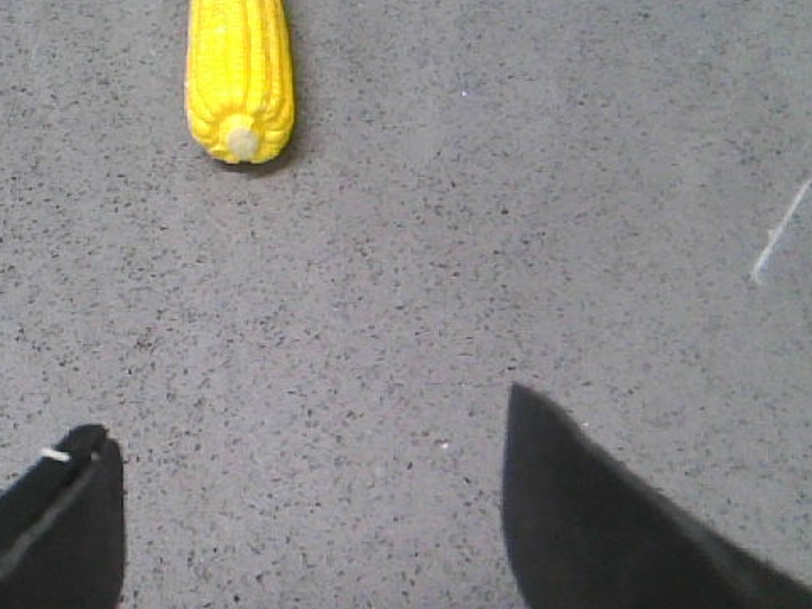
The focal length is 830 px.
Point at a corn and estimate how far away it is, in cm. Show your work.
Pixel: (237, 85)
Edges: (189, 41), (287, 41)
Size in the image = 287 − 189 = 98 px
Actual size ≈ 4.6 cm
Distance from the camera = focal length × actual size / size in the image = 830 × 4.6 / 98 = 39.0 cm
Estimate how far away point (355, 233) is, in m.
0.367
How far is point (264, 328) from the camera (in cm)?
33.6
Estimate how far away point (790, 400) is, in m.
0.316
